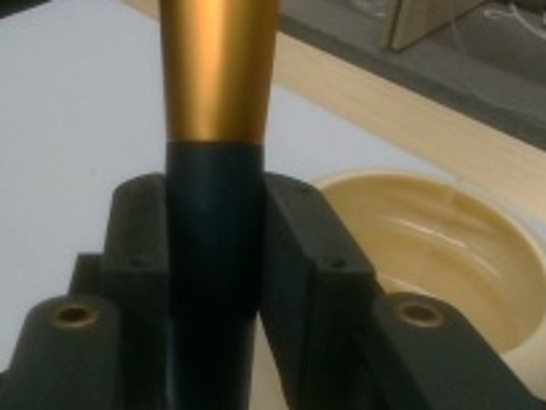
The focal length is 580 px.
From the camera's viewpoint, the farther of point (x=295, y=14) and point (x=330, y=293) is point (x=295, y=14).
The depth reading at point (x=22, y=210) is 329 mm.
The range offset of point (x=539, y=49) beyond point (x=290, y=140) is 1617 mm.
